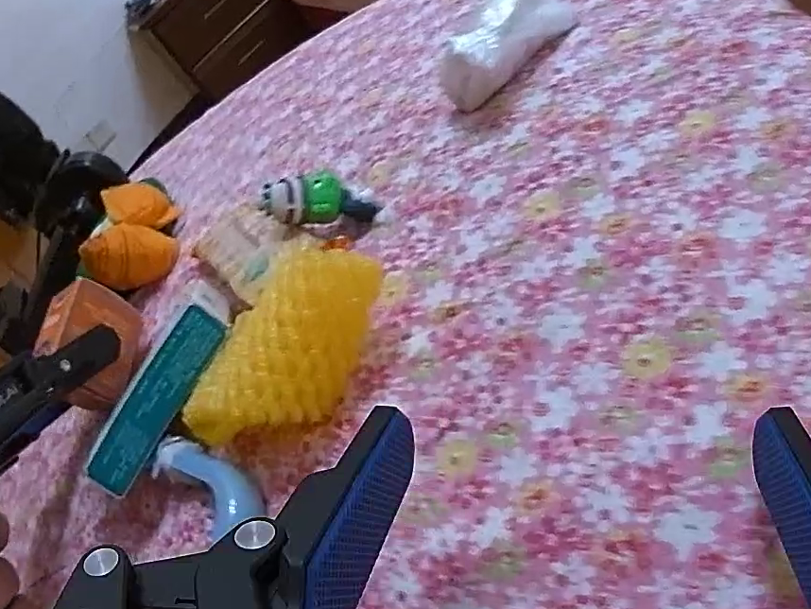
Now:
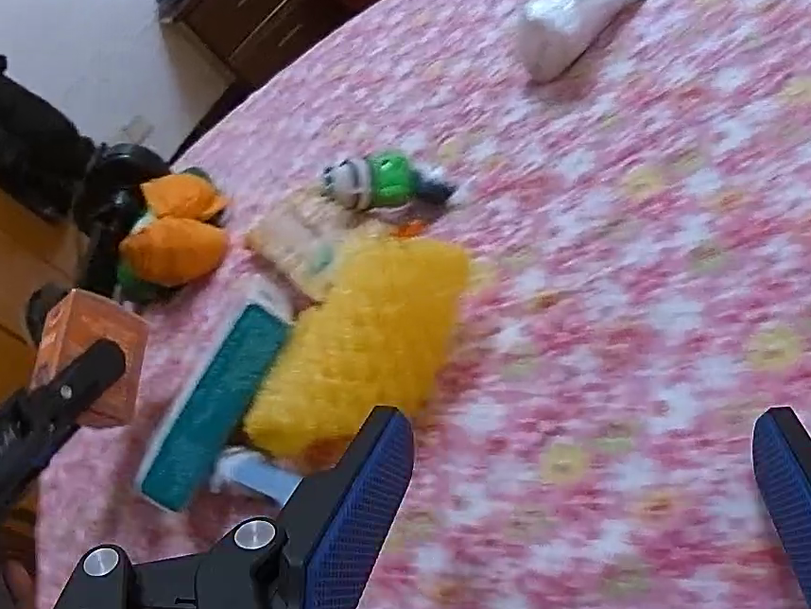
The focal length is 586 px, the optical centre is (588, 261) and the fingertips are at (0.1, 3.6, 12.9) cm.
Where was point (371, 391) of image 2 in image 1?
[291, 386]
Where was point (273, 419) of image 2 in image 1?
[208, 410]
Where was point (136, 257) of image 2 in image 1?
[94, 261]
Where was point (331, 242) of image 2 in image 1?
[267, 253]
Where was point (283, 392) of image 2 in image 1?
[217, 386]
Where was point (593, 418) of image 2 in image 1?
[483, 416]
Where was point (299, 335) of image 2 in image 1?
[234, 335]
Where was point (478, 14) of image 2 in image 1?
[417, 44]
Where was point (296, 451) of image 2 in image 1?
[227, 440]
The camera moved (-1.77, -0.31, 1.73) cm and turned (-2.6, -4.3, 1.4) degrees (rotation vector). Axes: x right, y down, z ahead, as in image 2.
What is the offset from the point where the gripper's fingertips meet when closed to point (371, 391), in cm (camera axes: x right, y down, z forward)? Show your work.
Match in image 1: (291, 386)
Lens distortion: too large to triangulate
Estimated depth ≈ 14.8 cm
Right of the camera ≈ -5.9 cm
Down from the camera ≈ 3.5 cm
From the fingertips = (right, down, depth) − fingertips = (-5.9, 3.5, 14.8) − (0.1, 3.6, 12.9) = (-6.0, -0.1, 1.9) cm
Between the fingers? no
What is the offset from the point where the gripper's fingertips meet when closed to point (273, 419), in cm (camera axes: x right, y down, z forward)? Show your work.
Match in image 1: (208, 410)
Lens distortion: too large to triangulate
Estimated depth ≈ 15.2 cm
Right of the camera ≈ -9.4 cm
Down from the camera ≈ 4.7 cm
From the fingertips = (right, down, depth) − fingertips = (-9.4, 4.7, 15.2) − (0.1, 3.6, 12.9) = (-9.5, 1.1, 2.3) cm
Between the fingers? no
